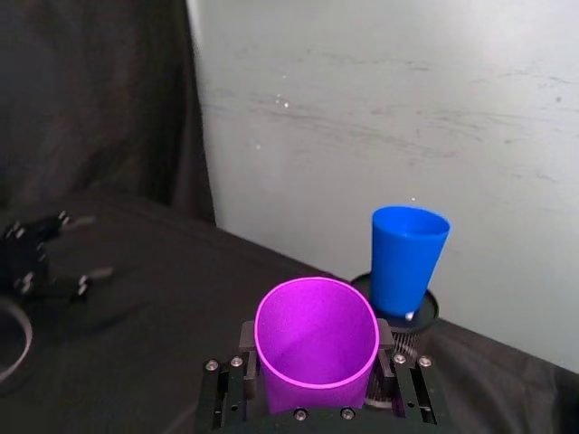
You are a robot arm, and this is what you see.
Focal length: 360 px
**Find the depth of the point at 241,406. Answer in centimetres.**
12.2

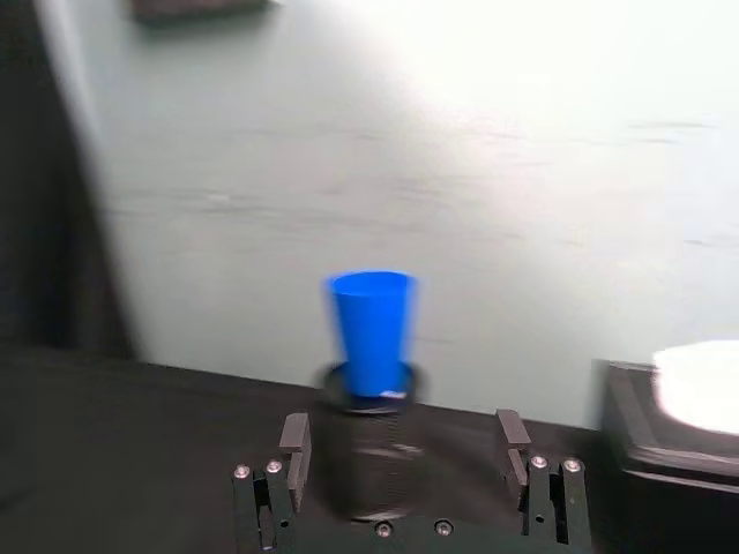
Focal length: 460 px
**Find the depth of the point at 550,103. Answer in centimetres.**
59.3

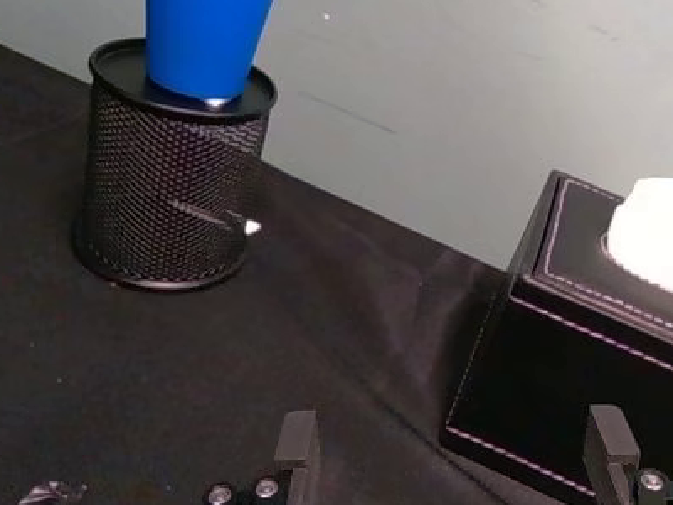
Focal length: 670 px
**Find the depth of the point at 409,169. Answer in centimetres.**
71.7

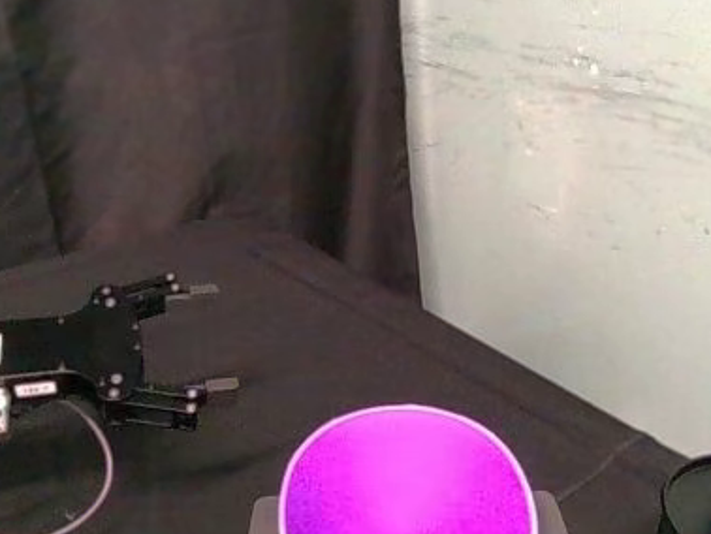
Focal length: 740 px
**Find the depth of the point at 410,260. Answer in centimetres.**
106.7

